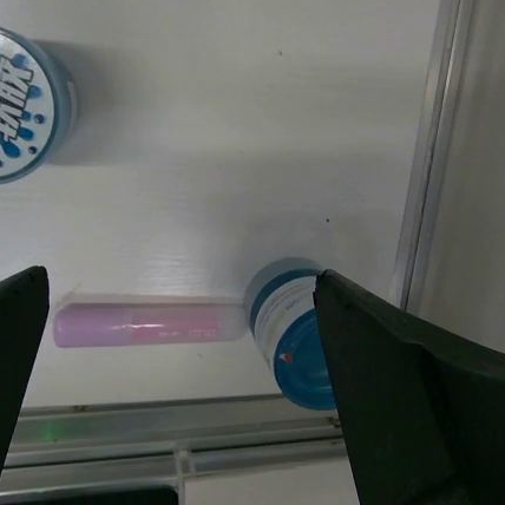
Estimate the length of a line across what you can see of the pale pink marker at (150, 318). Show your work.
True size ≈ 2.4 cm
Edge pixels: (150, 305), (150, 343)
Size in the image = 343 - 305 = 38 px
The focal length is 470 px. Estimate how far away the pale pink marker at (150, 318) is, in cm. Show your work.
Distance from the camera = focal length × true size / size in the image = 470 × 2.4 / 38 = 29.7 cm
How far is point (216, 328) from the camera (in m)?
0.293
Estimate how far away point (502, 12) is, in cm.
27.7
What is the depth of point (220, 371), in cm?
31.7
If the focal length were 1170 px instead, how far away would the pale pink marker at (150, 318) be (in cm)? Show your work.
Distance from the camera = focal length × true size / size in the image = 1170 × 2.4 / 38 = 73.9 cm
